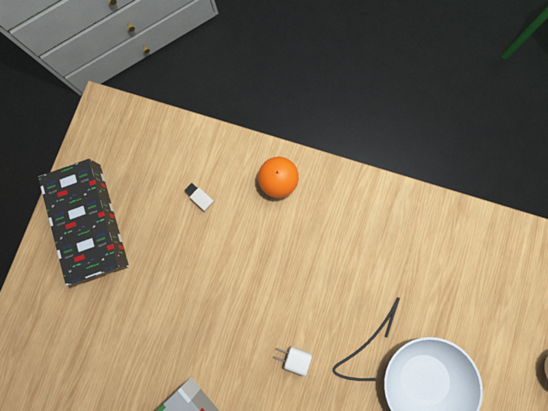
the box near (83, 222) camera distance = 625 mm.
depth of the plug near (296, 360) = 587 mm.
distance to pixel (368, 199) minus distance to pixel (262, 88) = -1030 mm.
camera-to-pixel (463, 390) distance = 577 mm.
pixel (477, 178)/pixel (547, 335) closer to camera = Pixel (547, 335).
